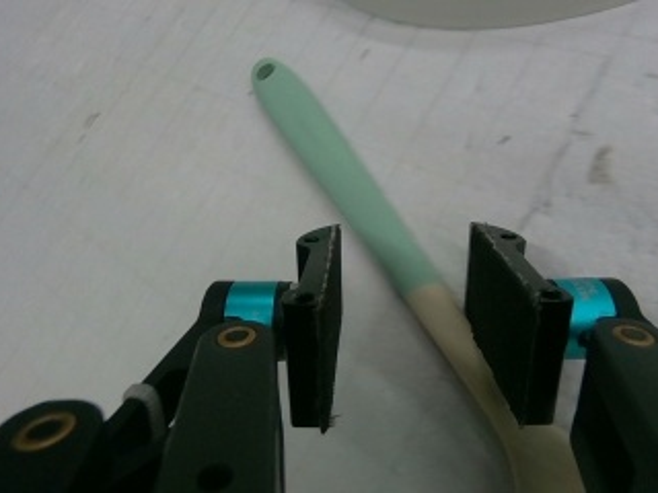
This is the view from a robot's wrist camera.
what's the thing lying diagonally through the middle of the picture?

it's a kitchen utensil with a long two-tone handle, green at one end and beige at the other.

the spot at pixel 644,105 vs the spot at pixel 276,259, which is further away

The spot at pixel 276,259 is further.

Depth-wise, the spot at pixel 550,307 or the spot at pixel 601,58: which comes first?

the spot at pixel 550,307

At what distance from the camera does the wooden spoon at 356,194 appear?

Looks like 12.6 cm.

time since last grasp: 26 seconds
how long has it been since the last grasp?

26 seconds

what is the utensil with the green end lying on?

a whitish, marked surface

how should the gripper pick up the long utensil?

close the jaws gently across its handle

